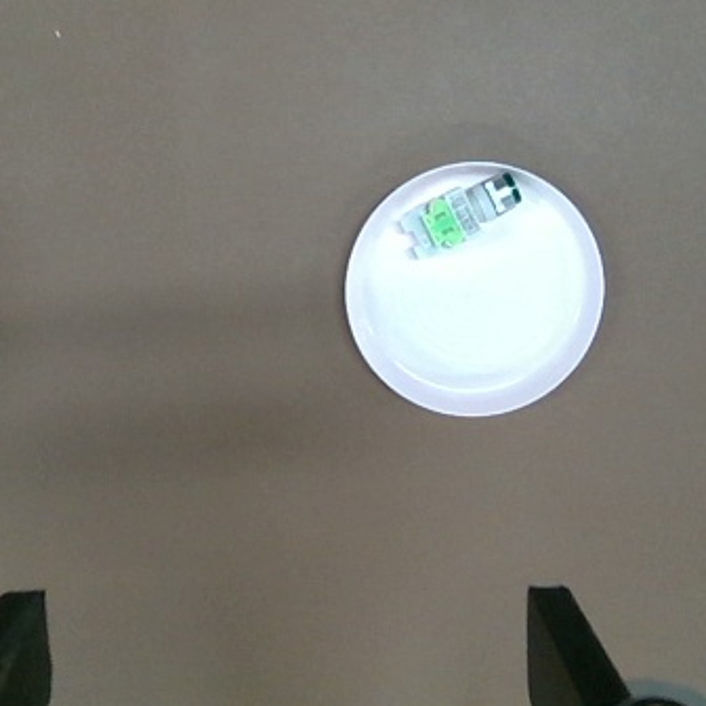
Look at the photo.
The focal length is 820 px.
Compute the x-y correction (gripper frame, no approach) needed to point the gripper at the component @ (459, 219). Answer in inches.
right by 3.8 inches / up by 2.9 inches

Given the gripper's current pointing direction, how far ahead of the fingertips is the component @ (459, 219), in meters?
0.411 meters

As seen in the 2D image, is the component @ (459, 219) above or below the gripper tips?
above

